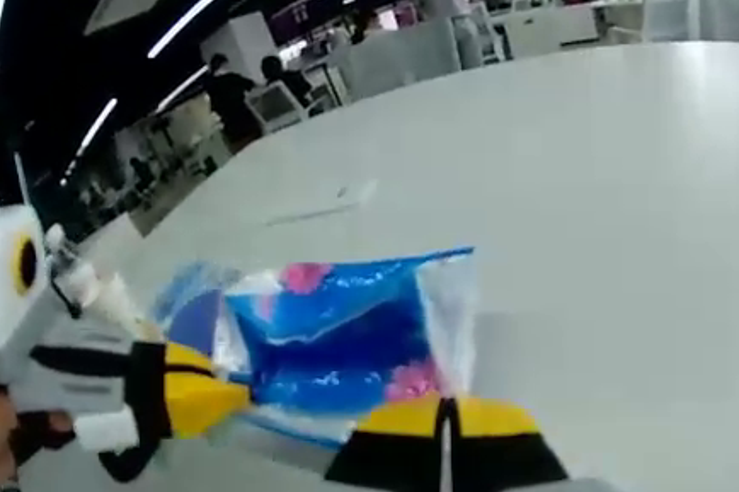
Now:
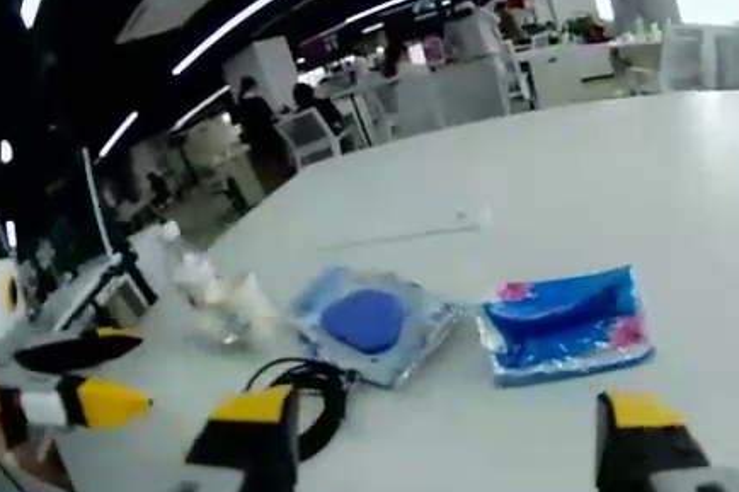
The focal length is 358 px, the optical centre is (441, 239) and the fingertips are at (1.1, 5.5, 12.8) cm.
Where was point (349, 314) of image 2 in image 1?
[194, 317]
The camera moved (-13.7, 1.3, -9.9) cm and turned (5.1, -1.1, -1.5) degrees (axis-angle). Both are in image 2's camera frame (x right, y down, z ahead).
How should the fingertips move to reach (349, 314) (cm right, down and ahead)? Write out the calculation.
Same point in image 1: (194, 317)
Lens distortion: too large to triangulate
Depth by eye ≈ 37.0 cm
Right of the camera ≈ -9.9 cm
Down from the camera ≈ 8.0 cm
Offset = (right, down, depth) − fingertips = (-9.9, 8.0, 37.0) − (1.1, 5.5, 12.8) = (-11.0, 2.5, 24.2) cm
Between the fingers? no
